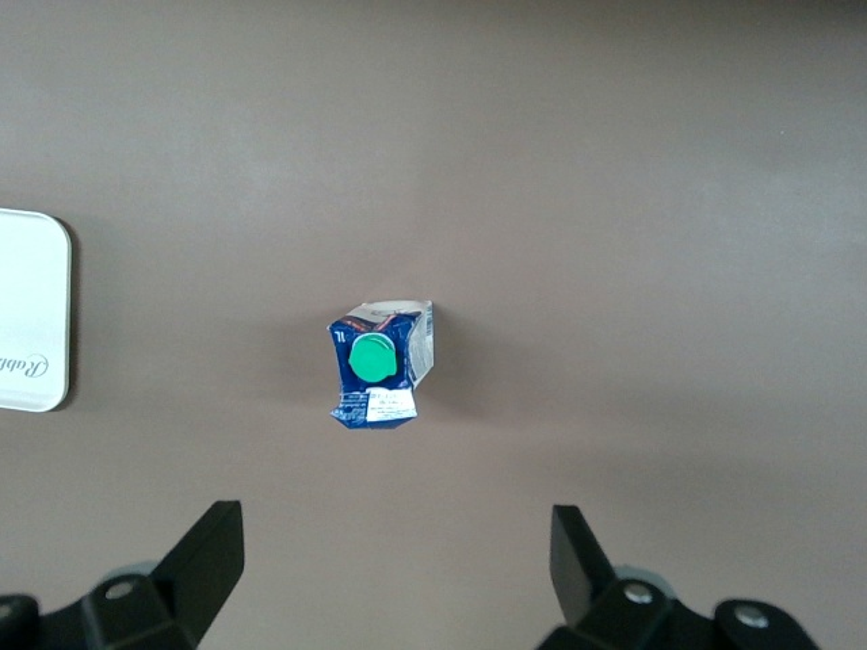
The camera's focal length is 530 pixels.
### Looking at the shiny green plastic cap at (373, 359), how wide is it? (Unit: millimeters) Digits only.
34

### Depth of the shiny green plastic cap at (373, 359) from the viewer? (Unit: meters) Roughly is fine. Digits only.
0.36

